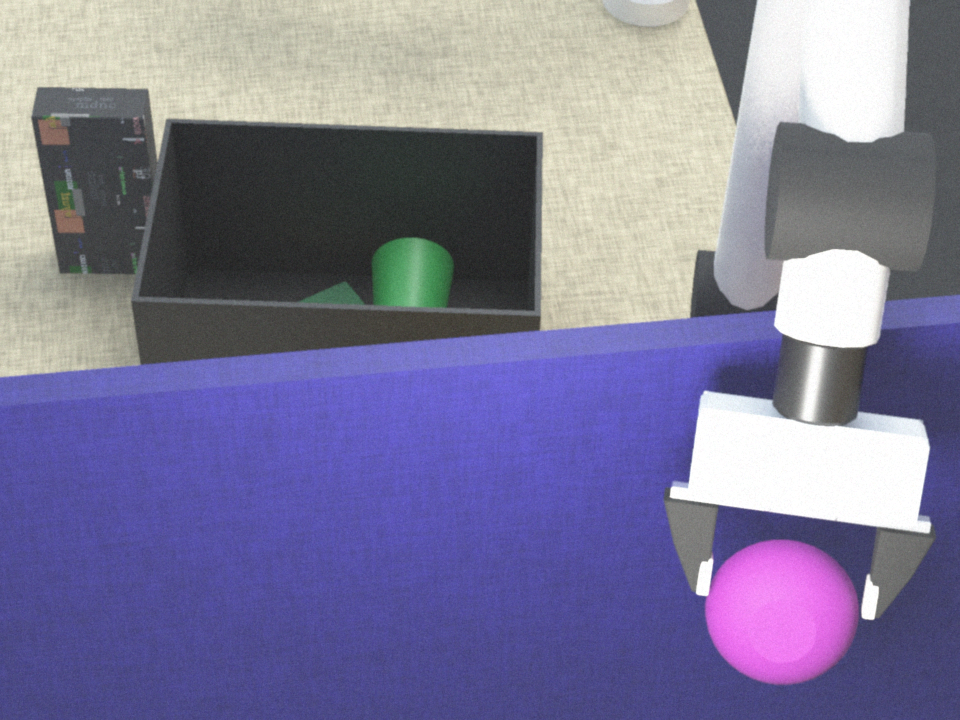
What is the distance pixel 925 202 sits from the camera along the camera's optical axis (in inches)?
39.15

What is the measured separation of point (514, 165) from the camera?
1667 mm

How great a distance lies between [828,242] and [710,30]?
8.217 ft

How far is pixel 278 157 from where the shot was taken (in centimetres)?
166.8

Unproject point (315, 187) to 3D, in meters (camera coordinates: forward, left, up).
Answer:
(1.691, 0.134, 0.141)

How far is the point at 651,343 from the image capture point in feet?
3.61

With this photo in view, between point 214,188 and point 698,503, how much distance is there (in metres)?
0.73

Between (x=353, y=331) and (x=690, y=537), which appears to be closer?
(x=690, y=537)

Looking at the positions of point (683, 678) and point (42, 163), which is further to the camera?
point (42, 163)

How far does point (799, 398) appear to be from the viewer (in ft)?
3.42

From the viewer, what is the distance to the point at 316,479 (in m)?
1.14

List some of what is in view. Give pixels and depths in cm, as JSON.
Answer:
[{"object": "box", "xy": [96, 174], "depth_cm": 167.8}]

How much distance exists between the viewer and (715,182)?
185.9 centimetres

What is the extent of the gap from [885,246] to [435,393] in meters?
0.25

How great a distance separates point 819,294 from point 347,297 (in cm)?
74.5

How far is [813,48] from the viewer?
1.03 meters

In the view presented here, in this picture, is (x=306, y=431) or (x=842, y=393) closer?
(x=842, y=393)

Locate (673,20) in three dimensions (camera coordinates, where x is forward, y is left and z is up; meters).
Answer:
(2.002, -0.187, 0.328)
